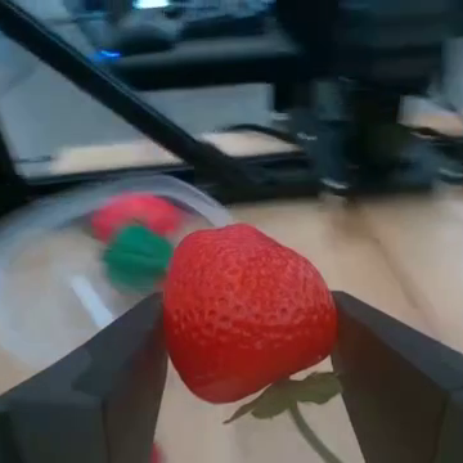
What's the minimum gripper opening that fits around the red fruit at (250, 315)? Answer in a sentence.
The true width of the red fruit at (250, 315) is 36mm.

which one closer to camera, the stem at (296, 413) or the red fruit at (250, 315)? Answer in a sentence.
Looking at the stem at (296, 413) and the red fruit at (250, 315), what sits nearer the lens is the red fruit.

